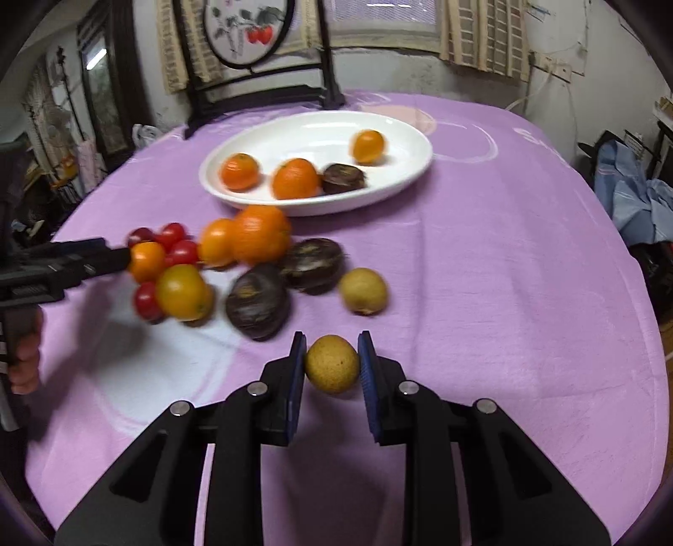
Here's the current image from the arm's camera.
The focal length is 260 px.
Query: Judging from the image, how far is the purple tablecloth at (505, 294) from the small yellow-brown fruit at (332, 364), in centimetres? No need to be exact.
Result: 13
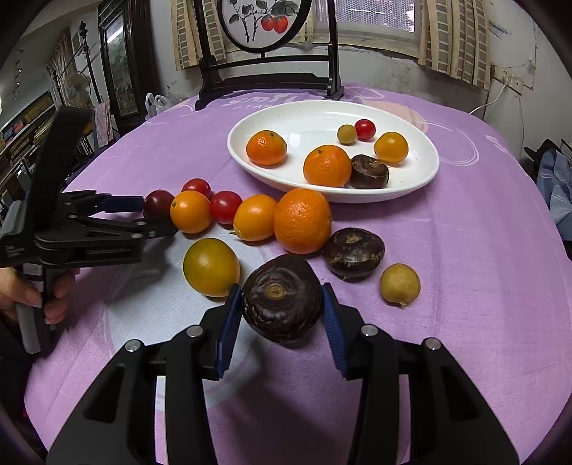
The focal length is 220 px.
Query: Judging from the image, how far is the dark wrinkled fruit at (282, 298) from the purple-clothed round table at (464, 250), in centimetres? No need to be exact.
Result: 17
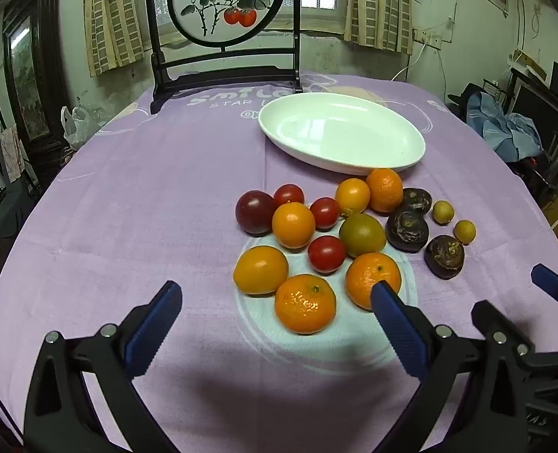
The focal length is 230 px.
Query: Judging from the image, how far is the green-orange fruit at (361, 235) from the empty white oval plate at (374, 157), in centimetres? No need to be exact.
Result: 17
